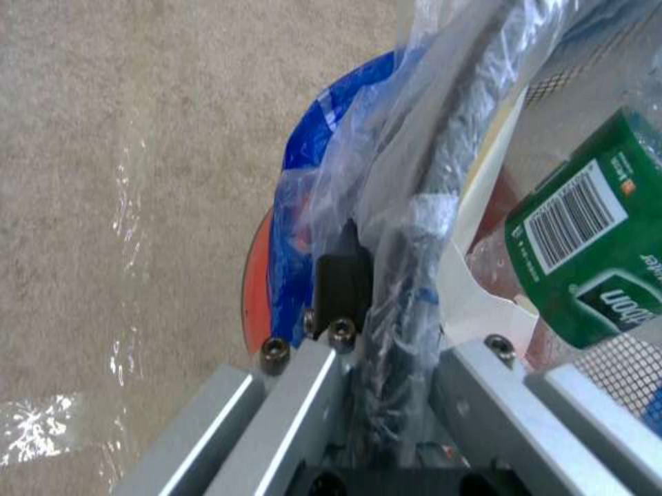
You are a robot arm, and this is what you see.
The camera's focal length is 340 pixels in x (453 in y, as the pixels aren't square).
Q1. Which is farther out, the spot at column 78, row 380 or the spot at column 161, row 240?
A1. The spot at column 161, row 240.

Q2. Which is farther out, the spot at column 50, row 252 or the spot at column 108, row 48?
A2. The spot at column 108, row 48.

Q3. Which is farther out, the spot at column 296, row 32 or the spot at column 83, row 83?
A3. The spot at column 296, row 32.

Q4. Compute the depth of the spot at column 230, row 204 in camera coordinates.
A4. Around 476 mm.

